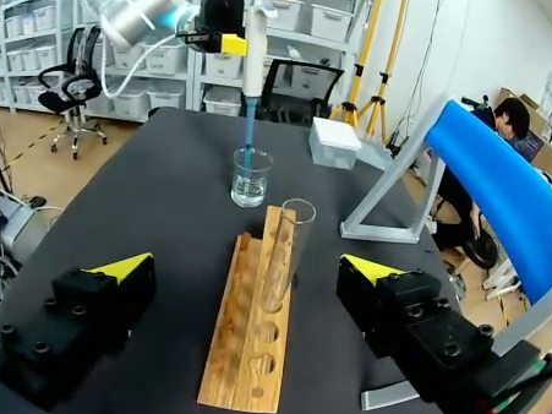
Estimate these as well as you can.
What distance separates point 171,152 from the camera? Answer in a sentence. Point 171,152 appears at a camera distance of 0.517 metres.
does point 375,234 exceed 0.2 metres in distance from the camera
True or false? true
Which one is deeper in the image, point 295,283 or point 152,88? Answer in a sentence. Of point 152,88 and point 295,283, the camera is farther from point 152,88.
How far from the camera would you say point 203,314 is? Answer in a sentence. The depth at point 203,314 is 0.289 metres.
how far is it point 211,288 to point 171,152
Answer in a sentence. In the real scene, point 211,288 and point 171,152 are separated by 0.331 metres, point to point.
